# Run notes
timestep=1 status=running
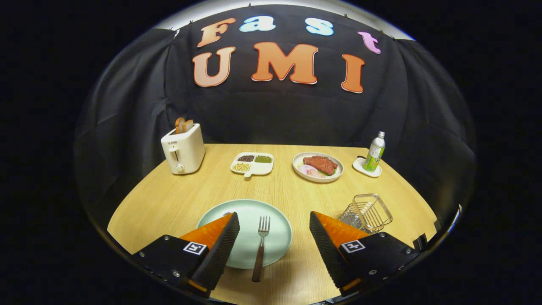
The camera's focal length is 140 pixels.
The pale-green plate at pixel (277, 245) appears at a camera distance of 22.5 cm.
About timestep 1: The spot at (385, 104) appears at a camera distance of 65.5 cm.
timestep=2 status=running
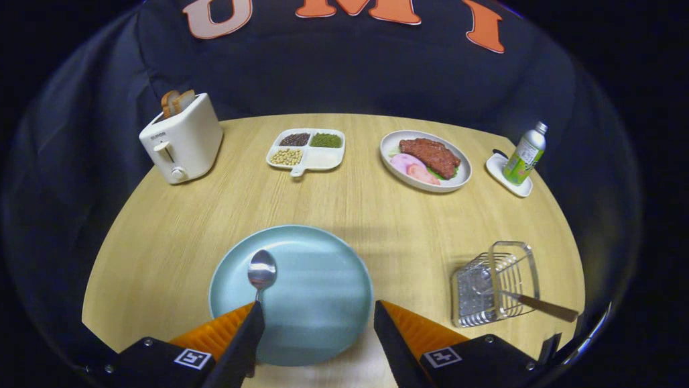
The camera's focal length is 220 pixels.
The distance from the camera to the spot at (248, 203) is 35.3 cm.
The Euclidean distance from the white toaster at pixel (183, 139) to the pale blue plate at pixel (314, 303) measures 39.5 cm.
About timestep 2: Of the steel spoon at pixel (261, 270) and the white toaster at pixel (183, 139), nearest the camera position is the steel spoon.
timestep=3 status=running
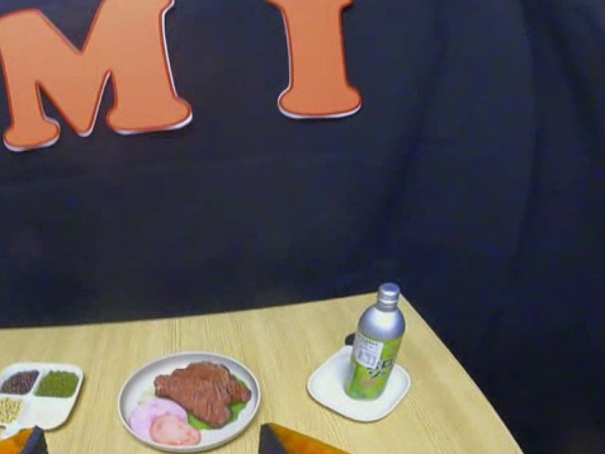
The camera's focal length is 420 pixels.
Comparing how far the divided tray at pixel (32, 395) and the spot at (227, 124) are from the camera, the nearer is the divided tray at pixel (32, 395).
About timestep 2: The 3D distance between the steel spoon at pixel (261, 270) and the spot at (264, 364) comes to 14.1 cm.
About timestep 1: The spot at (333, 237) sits 8.5 cm from the camera.
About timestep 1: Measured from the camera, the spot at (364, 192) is 37.8 cm away.
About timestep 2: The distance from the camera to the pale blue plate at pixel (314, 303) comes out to 23.1 cm.
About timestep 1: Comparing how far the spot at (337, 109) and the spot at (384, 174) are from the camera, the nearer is the spot at (384, 174).
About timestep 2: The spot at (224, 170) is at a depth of 42.1 cm.
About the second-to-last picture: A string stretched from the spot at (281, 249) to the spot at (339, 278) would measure 9.1 cm.
